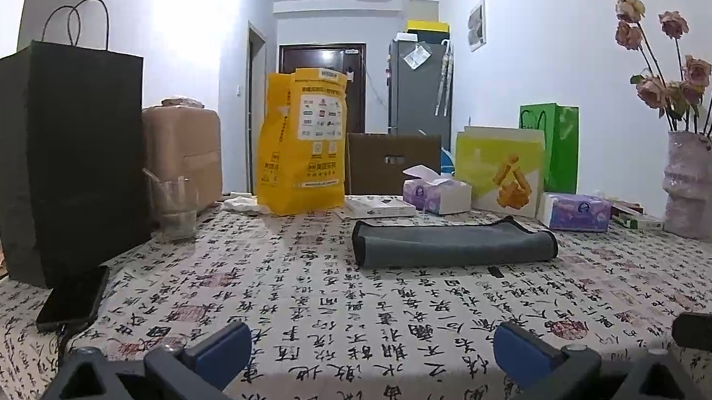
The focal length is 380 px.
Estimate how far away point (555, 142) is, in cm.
80.3
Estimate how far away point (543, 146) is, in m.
0.76
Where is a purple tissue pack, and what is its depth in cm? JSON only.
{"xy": [575, 212], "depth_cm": 66.3}
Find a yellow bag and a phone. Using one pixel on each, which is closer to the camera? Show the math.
Yellow bag: pixel (302, 142), depth ~ 73.5 cm
Phone: pixel (73, 300), depth ~ 31.8 cm
Comparison: 31.8 < 73.5
Closer: phone
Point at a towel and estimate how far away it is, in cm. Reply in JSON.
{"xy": [451, 243], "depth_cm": 53.8}
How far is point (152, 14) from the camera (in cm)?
245.6
